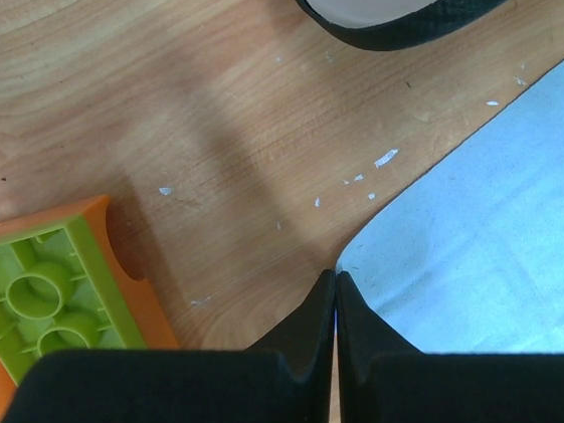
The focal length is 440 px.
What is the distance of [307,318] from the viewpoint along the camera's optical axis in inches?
3.89

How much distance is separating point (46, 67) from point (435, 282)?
0.139 m

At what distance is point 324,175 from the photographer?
0.140 metres

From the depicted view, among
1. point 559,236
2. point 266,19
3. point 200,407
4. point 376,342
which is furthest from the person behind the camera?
point 559,236

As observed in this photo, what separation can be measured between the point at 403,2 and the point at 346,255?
86 millimetres

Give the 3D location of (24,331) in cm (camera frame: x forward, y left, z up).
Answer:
(12.5, 6.9, -3.2)

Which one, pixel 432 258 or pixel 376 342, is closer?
pixel 376 342

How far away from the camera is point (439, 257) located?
14.9 centimetres

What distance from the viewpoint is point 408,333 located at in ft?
0.519

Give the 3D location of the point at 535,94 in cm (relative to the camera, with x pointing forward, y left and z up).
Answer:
(13.2, -8.2, 3.8)

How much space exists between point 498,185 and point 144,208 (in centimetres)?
11.7

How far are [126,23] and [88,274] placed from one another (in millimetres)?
69

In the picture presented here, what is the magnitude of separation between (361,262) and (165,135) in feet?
0.248

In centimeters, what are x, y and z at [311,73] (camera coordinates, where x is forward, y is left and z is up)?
(13.0, -0.9, 4.1)

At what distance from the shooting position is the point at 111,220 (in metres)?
0.144

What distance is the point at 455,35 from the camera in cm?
12.7

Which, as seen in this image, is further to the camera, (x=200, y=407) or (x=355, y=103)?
(x=355, y=103)

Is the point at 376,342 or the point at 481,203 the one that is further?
the point at 481,203

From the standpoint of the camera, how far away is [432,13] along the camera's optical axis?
80mm

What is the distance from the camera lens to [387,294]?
153 millimetres

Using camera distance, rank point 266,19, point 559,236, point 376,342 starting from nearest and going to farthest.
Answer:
point 376,342, point 266,19, point 559,236

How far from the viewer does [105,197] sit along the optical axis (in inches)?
5.30
